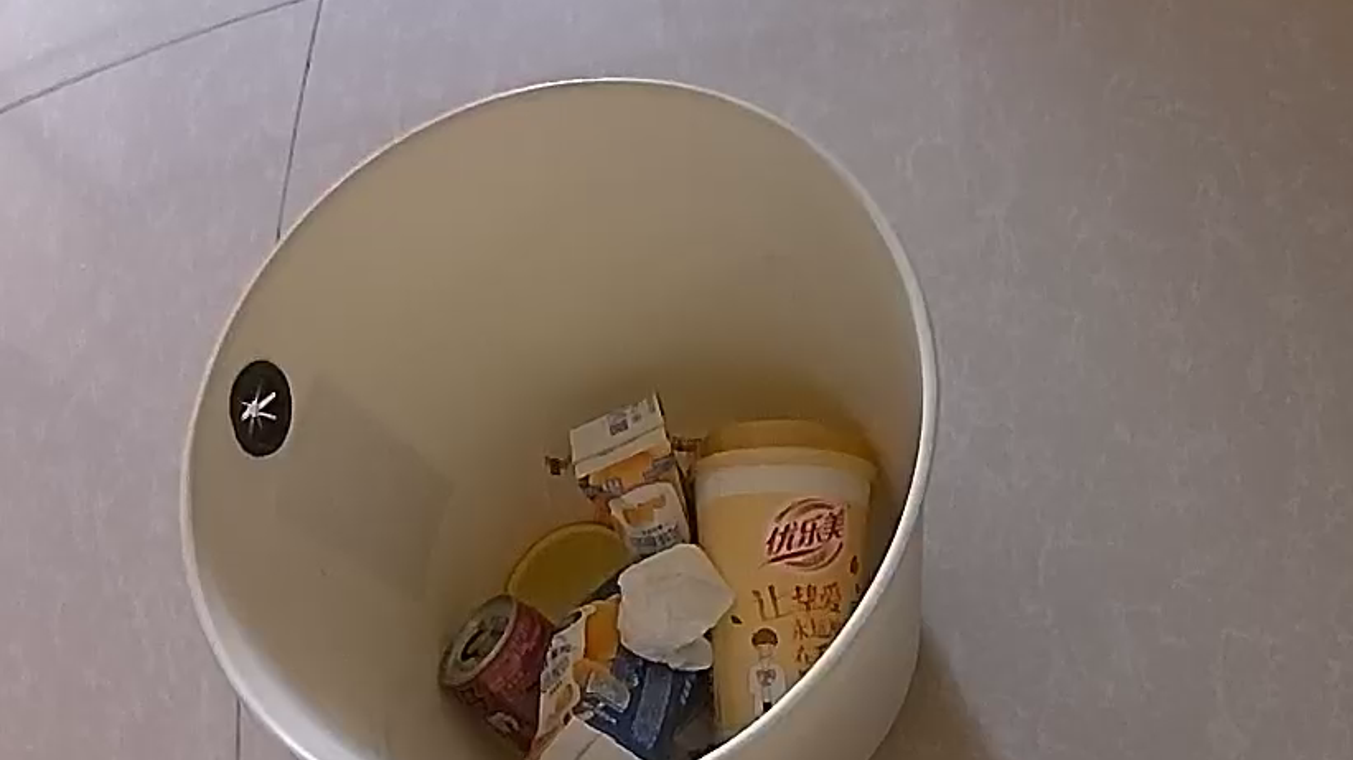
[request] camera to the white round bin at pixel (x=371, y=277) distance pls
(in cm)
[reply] Estimated at 41.1 centimetres.
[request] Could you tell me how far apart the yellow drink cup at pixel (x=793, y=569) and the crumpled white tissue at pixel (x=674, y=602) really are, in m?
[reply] I'd say 0.048 metres.
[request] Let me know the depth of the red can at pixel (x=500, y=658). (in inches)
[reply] Roughly 18.4 inches.
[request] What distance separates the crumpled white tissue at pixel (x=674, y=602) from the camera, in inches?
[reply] Estimated at 18.7 inches.
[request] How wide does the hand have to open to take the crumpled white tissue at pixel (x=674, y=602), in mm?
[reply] About 44 millimetres across.
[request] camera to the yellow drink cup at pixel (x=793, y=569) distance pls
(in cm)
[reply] Looks like 47.9 centimetres.
